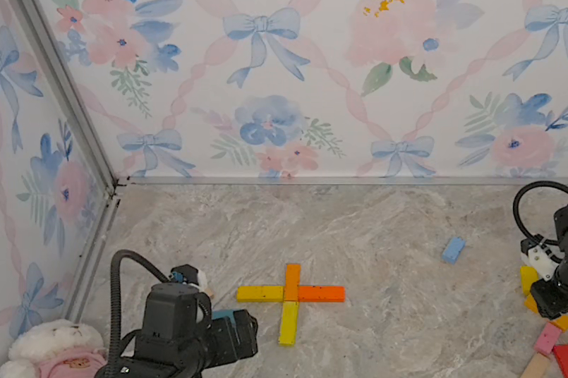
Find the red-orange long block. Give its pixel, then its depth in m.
(306, 293), 1.023 m
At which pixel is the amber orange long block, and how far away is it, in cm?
(294, 280), 105.2 cm
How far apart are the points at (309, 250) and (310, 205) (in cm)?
12.6
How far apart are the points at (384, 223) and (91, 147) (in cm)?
66.2
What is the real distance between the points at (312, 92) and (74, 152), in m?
0.520
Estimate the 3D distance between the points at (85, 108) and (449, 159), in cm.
80.0
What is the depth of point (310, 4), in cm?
94.5
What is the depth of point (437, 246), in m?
1.112
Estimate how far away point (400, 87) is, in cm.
107.4
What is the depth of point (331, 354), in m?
0.957
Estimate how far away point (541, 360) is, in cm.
94.4
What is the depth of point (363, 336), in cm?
98.1
